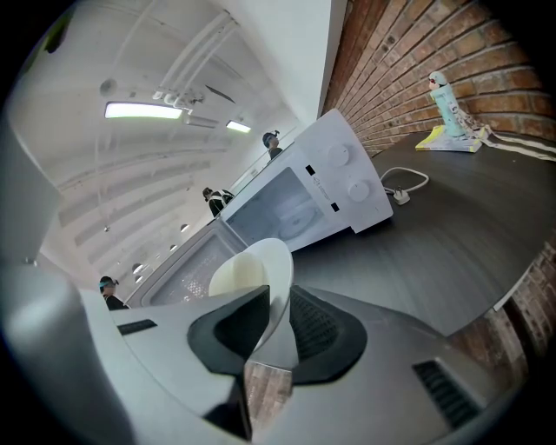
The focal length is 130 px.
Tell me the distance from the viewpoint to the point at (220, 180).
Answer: roughly 191.0 inches
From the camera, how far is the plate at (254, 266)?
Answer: roughly 5.3 inches
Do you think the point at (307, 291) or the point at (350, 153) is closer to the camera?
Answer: the point at (307, 291)
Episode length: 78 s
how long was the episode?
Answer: 78 s
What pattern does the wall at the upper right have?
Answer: It has rows of reddish-brown bricks with lighter mortar lines between them.
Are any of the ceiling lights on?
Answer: Yes, they're lit
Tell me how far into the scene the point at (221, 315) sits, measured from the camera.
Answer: roughly 2.2 inches
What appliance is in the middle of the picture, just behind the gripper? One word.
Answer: Microwave
